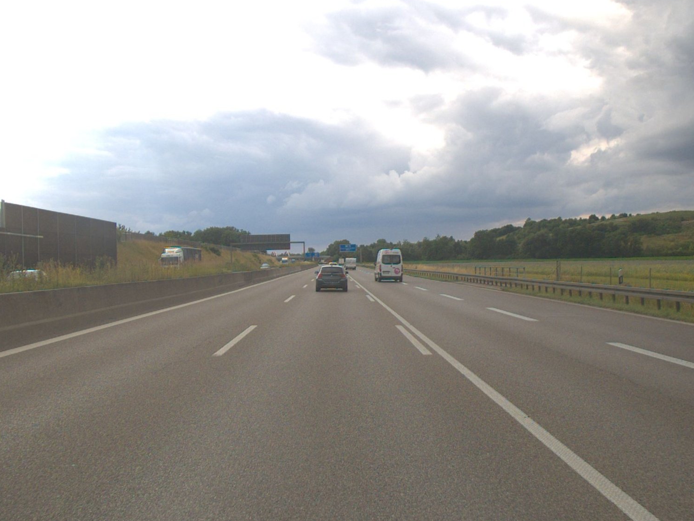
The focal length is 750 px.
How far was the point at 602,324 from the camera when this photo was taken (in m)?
19.3

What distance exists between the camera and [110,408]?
813 centimetres

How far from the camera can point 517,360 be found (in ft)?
39.9

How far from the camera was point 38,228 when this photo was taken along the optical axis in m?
69.3

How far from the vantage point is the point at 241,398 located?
866cm

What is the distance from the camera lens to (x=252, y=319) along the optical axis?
21.2 meters

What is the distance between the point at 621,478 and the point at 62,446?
15.0 feet

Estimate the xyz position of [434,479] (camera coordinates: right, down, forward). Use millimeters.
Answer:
(635, 1517, 5432)

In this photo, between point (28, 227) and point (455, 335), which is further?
point (28, 227)

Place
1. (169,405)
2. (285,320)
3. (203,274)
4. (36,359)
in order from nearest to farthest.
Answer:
(169,405) < (36,359) < (285,320) < (203,274)

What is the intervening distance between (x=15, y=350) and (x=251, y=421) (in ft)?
25.7

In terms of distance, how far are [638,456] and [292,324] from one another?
1367cm

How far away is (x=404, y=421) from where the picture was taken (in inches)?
291

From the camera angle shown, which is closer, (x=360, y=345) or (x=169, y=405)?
(x=169, y=405)

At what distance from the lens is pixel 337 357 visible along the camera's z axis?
12.5 meters

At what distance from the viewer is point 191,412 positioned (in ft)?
25.6

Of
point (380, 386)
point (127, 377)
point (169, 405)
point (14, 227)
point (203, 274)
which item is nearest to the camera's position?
point (169, 405)

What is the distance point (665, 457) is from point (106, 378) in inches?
285

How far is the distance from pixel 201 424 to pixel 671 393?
18.3ft

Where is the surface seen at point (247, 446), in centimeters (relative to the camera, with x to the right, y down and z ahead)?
(-85, 151, 637)

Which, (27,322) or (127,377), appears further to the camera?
(27,322)

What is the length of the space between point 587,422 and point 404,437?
195 cm

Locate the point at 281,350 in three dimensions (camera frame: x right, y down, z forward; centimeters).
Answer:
(-117, 154, 1339)
